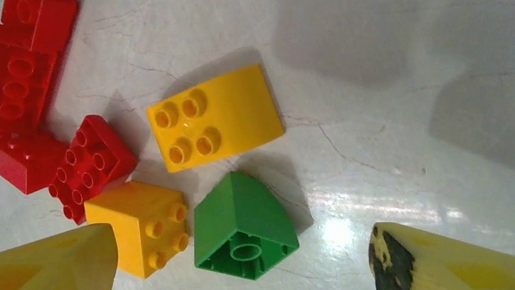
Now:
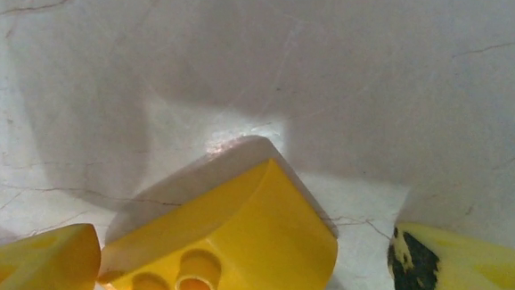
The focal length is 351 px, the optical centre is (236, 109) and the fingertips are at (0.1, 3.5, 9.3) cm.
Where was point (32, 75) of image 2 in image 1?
out of view
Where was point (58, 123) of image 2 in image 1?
[167, 28]
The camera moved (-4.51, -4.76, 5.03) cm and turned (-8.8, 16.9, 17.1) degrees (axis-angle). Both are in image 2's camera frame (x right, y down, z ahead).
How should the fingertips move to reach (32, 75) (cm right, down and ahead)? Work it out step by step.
Match in image 1: out of view, so can't triangulate
Estimated depth: about 8.6 cm
Right of the camera = (x - centre x) * depth / focal length = (32 - 236) * 8.6 / 351 = -5.0 cm
Down from the camera = (y - centre y) * depth / focal length = (75 - 109) * 8.6 / 351 = -0.8 cm
From the fingertips = (right, down, depth) - fingertips = (-5.0, -0.8, 8.6) - (0.1, 3.5, 9.3) = (-5.1, -4.3, -0.7) cm
Between the fingers? no
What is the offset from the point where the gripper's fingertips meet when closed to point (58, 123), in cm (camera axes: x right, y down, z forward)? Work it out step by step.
Match in image 1: (167, 28)
Lens distortion: small
With the camera's turn undone = (167, 28) rotated by (8.8, -16.9, -17.1) degrees = (9, 1)
Parallax in y = 1 - 123 = -122 px
Pixels from centre = 1 - 109 = -108 px
Depth = (focal length * move down - pixels from centre * move ahead) / parallax = (351 * (-4.76) - (-108) * 5.03) / (-122) = (-1670.76 - (-543.24)) / (-122) = -1127.52 / (-122) = 9.2 cm
Right of the camera = (x - centre x) * depth / focal length = (58 - 236) * 9.2 / 351 = -4.7 cm
Down from the camera = (y - centre y) * depth / focal length = (123 - 109) * 9.2 / 351 = 0.4 cm
From the fingertips = (right, down, depth) - fingertips = (-4.7, 0.4, 9.2) - (0.1, 3.5, 9.3) = (-4.8, -3.1, -0.1) cm
Between the fingers? no
